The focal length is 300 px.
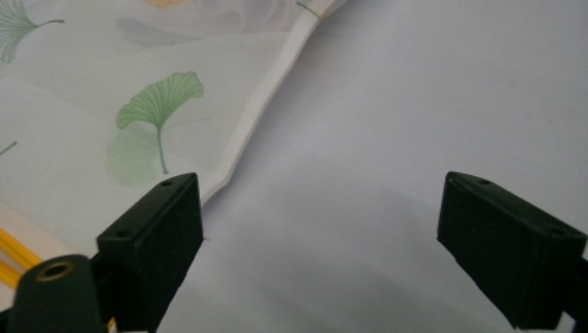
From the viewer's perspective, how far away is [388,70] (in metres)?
0.206

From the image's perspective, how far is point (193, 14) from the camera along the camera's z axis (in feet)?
0.683

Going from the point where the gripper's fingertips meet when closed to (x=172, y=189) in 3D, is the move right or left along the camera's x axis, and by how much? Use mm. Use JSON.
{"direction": "left", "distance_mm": 43}

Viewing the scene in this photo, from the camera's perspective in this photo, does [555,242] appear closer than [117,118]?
Yes

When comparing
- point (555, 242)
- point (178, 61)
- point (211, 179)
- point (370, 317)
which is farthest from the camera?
point (178, 61)

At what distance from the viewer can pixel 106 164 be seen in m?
0.162

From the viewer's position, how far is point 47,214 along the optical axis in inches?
5.80

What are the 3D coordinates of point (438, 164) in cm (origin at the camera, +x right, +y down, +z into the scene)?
(7.8, -0.1, 16.1)

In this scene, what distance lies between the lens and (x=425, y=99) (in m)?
0.189

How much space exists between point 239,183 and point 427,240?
0.312 ft

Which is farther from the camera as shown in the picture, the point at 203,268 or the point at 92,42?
the point at 92,42

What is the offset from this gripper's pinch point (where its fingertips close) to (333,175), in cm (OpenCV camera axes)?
(1.2, -0.2, 4.7)

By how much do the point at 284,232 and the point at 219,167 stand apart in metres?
0.047

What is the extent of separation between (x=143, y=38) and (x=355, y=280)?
0.207m

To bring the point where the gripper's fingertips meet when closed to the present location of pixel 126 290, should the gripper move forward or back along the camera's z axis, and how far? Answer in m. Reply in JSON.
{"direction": "back", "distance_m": 0.050}

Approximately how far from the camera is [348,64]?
0.211m

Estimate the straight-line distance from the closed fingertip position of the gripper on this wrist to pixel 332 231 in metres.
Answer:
0.039

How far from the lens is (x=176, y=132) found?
0.547 feet

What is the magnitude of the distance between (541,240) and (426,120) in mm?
128

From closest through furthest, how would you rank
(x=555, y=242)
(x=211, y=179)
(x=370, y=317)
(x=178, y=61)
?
(x=555, y=242)
(x=370, y=317)
(x=211, y=179)
(x=178, y=61)

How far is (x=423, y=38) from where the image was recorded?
226mm

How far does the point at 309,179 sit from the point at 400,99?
83mm

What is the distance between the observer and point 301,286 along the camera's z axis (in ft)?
0.419

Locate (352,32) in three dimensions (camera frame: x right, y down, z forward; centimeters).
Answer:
(4.6, -10.4, 23.3)

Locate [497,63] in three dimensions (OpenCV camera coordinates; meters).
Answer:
(0.140, -0.071, 0.206)

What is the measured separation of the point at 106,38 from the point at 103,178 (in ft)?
0.387
